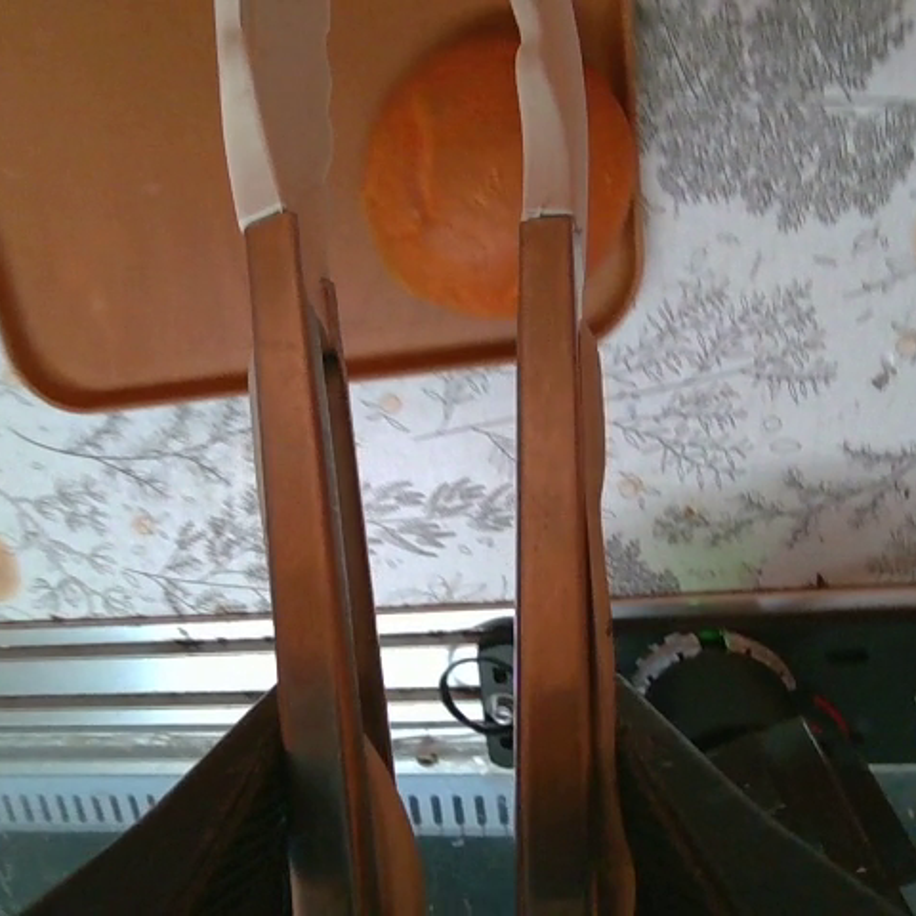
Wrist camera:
Move the end effector until it points at the bare brown tray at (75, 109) — how far in each direction, sideways and vertical?

Translate 14.5 cm left and 6.6 cm up.

The round brown bun: how far above or below the gripper axis, as the wrist camera sees it?

Moving 5.1 cm up aligns it.

From this vantage point, how far off is the round brown bun?

23.5 cm or so.

Robot, how far forward along the tool axis is the bare brown tray from your fingertips?

25.3 cm more.

